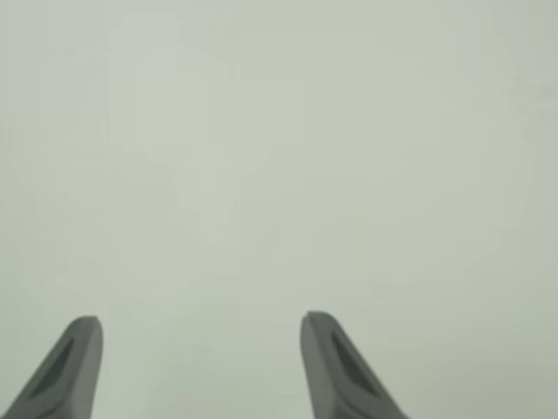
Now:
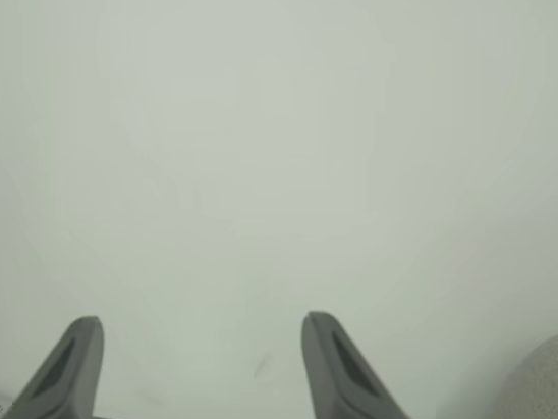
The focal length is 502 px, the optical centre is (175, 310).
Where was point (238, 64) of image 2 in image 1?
[146, 133]
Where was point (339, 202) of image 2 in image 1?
[258, 312]
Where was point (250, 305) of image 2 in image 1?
[151, 409]
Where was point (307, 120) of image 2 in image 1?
[225, 212]
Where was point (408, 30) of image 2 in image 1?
[354, 123]
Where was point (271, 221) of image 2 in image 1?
[178, 321]
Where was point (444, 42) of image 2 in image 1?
[396, 144]
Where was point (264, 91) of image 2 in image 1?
[176, 169]
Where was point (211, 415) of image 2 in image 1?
out of view
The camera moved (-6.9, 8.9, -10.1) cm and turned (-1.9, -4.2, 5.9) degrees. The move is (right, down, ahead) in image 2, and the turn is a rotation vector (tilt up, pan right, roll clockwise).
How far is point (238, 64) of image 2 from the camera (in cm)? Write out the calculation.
Match in image 1: (146, 133)
Lens distortion: small
Corrected for the turn = (146, 133) rotated by (1.9, 4.2, -5.9) degrees = (164, 117)
Disparity in x = 164 - 238 = -74 px
Pixels from centre = 164 - 175 = -11 px
Depth = (focal length * move right - pixels from centre * move ahead) / disparity = (502 * (-6.9) - (-11) * (-10.1)) / (-74) = (-3463.8 - 111.1) / (-74) = -3574.9 / (-74) = 48.3 cm
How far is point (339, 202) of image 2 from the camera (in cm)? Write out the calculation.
Match in image 1: (258, 312)
Lens distortion: small
Corrected for the turn = (258, 312) rotated by (1.9, 4.2, -5.9) degrees = (295, 285)
Disparity in y = 285 - 202 = 83 px
Pixels from centre = 285 - 310 = -25 px
Depth = (focal length * move down - pixels from centre * move ahead) / disparity = (502 * 8.9 - (-25) * (-10.1)) / 83 = (4467.8 - 252.5) / 83 = 4215.3 / 83 = 50.8 cm
